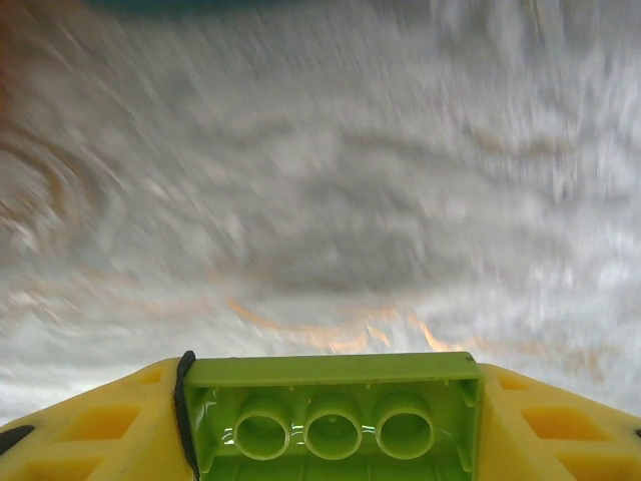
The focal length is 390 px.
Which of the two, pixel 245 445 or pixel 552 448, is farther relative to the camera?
pixel 245 445

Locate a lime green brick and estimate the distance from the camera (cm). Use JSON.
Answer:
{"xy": [330, 402], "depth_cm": 8.6}

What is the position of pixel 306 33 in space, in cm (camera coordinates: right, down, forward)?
(-0.6, -7.1, 13.3)

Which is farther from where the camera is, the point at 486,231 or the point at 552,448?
the point at 486,231

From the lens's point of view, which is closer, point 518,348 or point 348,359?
point 348,359

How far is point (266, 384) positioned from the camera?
0.085 m

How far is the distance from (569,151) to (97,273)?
0.175 metres

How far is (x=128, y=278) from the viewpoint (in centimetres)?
14.5

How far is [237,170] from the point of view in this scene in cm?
13.9

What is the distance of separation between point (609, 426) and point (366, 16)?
0.130 metres

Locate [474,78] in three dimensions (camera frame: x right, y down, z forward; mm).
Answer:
(51, -55, 133)

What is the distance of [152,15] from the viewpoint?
13.4 cm

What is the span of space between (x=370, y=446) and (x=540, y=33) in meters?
0.139

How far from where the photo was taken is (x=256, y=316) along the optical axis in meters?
0.145

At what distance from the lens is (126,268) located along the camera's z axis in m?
0.144

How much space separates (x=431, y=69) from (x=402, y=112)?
0.017m

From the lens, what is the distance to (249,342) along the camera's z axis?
0.146 metres

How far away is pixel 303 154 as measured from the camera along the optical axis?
13.8 cm
